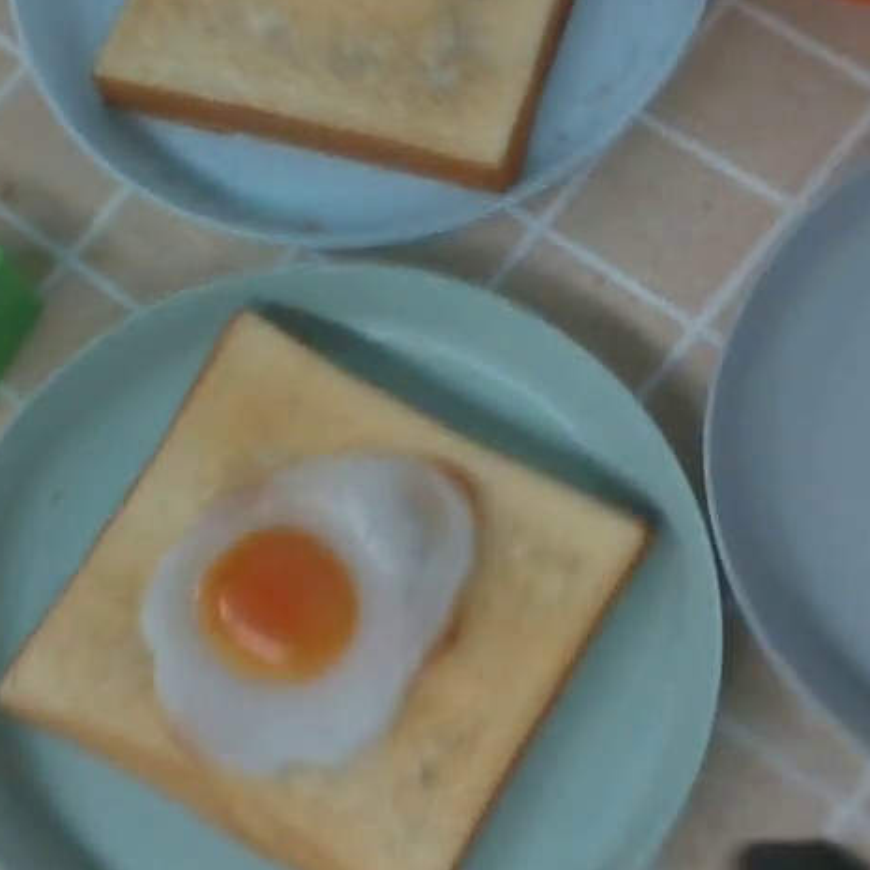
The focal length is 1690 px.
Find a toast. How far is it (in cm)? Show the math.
Pixel: (367, 826)
Opposite edges: (124, 501), (529, 739)
Size in pixels = sqrt((529 - 124)^2 + (739 - 501)^2) = 470 px
True size: about 11.2 cm
Depth = focal length * true size / size in pixels = 1690 * 11.2 / 470 = 40.3 cm
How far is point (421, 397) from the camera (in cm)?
42.6
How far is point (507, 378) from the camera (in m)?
0.42
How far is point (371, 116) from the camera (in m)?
0.43
